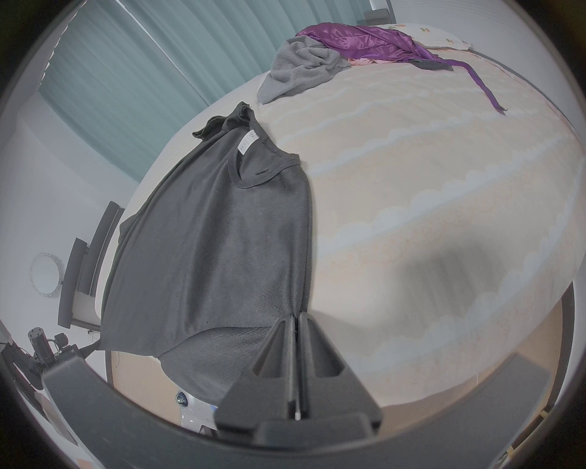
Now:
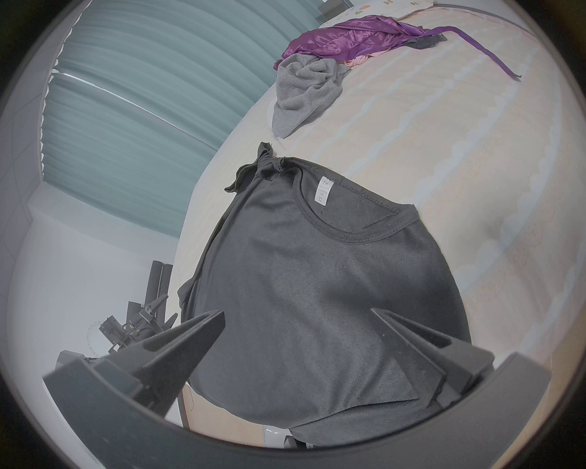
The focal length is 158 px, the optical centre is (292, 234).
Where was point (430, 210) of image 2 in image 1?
[344, 170]
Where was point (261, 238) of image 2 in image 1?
[202, 178]
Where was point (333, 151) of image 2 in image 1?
[291, 119]
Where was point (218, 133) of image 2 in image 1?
[216, 89]
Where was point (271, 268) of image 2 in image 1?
[198, 203]
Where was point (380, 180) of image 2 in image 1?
[314, 143]
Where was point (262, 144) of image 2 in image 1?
[241, 103]
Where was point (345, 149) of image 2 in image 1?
[301, 119]
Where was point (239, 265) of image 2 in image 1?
[177, 201]
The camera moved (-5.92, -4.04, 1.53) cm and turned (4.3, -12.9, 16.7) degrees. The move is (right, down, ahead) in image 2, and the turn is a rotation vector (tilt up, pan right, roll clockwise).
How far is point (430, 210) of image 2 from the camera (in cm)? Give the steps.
In image 1: (344, 170)
Lens distortion: too large to triangulate
Depth ≈ 10.5 cm
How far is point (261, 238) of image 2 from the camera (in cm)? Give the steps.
In image 1: (202, 178)
Lens distortion: too large to triangulate
Depth ≈ 24.4 cm
